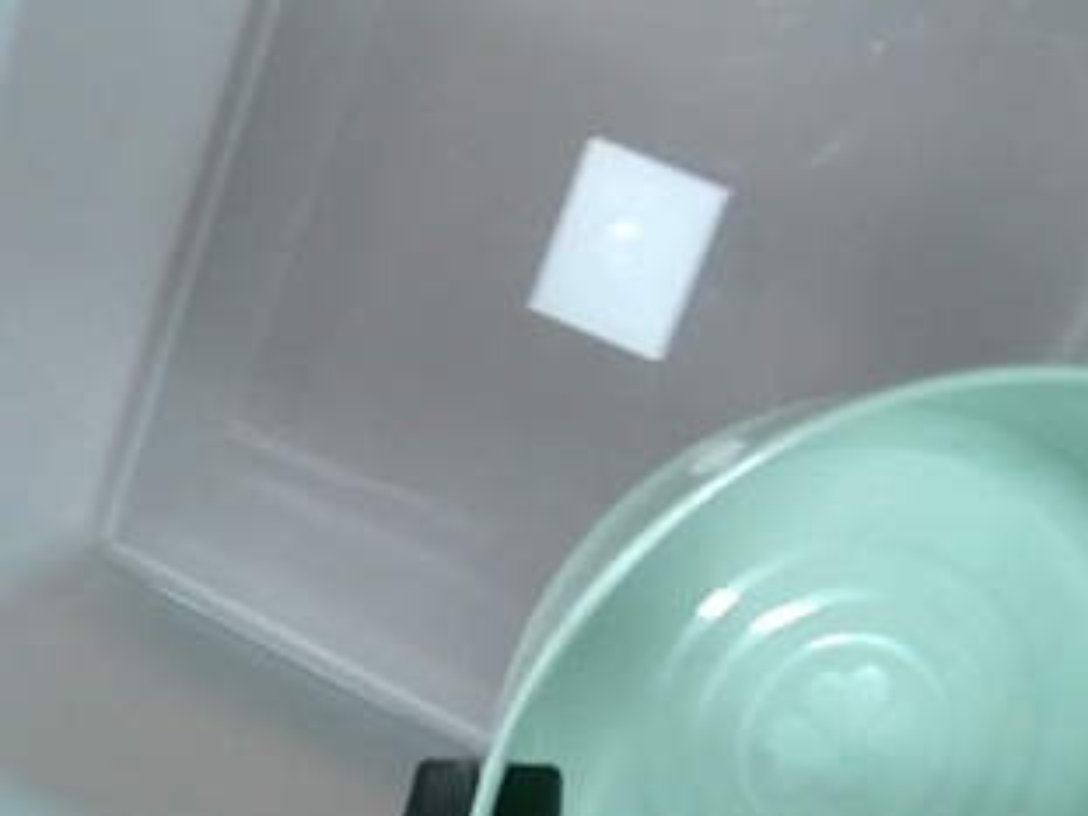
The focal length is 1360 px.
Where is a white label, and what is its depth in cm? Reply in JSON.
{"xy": [631, 246], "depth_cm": 33.1}
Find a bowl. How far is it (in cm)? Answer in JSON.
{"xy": [1016, 716], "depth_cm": 19.4}
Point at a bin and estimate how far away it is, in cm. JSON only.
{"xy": [103, 295], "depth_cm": 33.9}
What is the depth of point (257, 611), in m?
0.385
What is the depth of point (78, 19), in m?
0.280
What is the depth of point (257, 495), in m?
0.375
